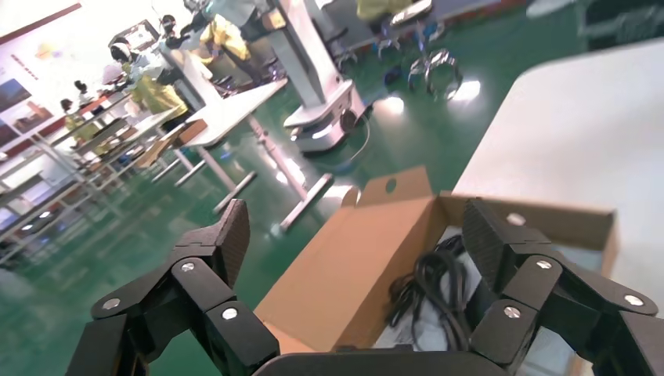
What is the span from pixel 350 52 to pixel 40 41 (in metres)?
4.00

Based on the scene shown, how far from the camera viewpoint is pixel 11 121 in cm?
448.6

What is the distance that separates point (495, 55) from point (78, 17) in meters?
5.01

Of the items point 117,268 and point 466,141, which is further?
point 117,268

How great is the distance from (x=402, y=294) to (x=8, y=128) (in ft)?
19.89

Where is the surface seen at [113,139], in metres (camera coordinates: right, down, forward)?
(-3.027, -0.735, 4.679)

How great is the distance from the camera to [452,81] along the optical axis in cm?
257.7

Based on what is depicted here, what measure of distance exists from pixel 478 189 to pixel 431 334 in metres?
0.21

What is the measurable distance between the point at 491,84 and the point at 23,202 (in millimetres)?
5811

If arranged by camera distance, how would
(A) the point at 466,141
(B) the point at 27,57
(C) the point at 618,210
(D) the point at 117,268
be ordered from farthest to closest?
1. (B) the point at 27,57
2. (D) the point at 117,268
3. (A) the point at 466,141
4. (C) the point at 618,210

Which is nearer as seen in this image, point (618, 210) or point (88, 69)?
point (618, 210)

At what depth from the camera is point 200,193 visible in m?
3.40

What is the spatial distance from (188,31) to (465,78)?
1.90 metres

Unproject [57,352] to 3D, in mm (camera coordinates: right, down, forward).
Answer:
(-1942, 1136, 2384)

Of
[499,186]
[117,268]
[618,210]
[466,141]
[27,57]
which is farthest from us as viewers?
[27,57]

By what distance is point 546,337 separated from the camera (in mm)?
292

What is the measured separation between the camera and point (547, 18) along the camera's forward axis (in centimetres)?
256.4

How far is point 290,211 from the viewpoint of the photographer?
2339mm

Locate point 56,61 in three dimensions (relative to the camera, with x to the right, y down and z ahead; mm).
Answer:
(-3670, -1739, 4489)

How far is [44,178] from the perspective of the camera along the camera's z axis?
4678 millimetres

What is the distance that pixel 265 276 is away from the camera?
1.93 metres

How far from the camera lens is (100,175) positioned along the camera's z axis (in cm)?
490.2

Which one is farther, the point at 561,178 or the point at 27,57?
the point at 27,57
